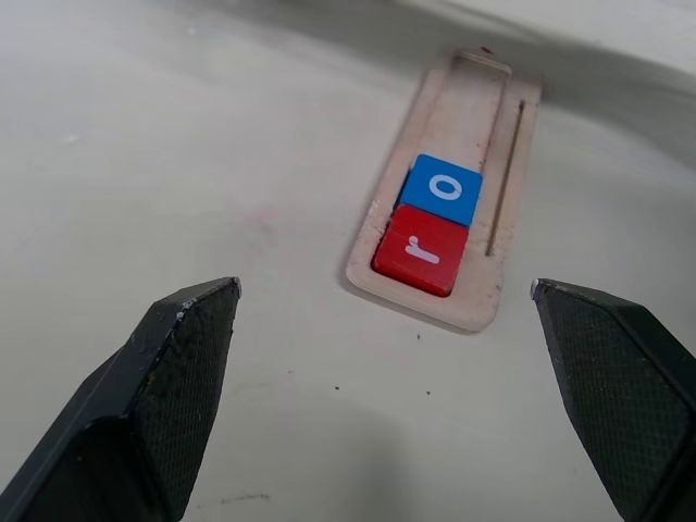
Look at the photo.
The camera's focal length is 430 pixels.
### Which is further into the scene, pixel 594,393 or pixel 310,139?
Pixel 310,139.

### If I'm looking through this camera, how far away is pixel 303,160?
It's roughly 8 inches from the lens.

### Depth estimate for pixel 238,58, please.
9 inches from the camera.

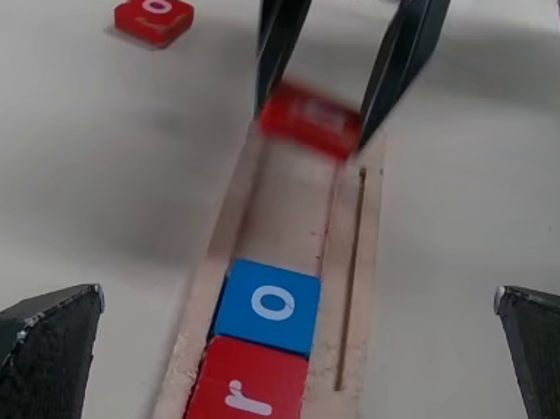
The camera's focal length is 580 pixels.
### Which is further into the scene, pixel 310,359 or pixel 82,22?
Pixel 82,22.

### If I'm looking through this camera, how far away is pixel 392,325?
It's roughly 7 inches from the lens.

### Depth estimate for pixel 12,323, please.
3 inches from the camera.

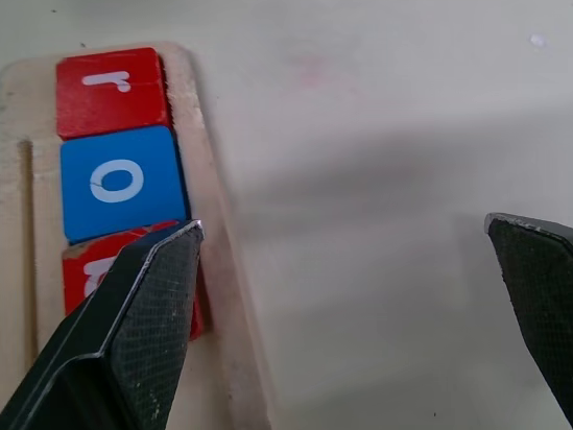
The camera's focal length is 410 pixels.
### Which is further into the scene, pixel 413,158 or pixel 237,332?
Pixel 413,158.

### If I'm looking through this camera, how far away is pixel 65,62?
It's roughly 5 inches from the lens.

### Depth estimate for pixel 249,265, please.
5 inches from the camera.

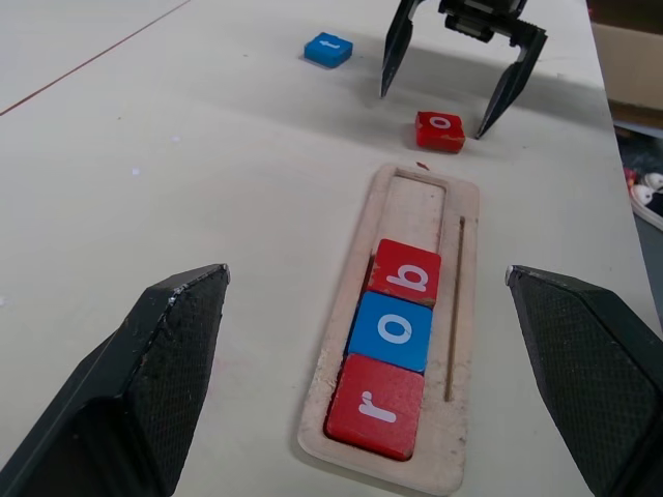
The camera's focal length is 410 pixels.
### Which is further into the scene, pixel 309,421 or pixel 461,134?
Pixel 461,134.

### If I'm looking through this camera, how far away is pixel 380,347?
It's roughly 6 inches from the lens.

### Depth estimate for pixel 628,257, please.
8 inches from the camera.

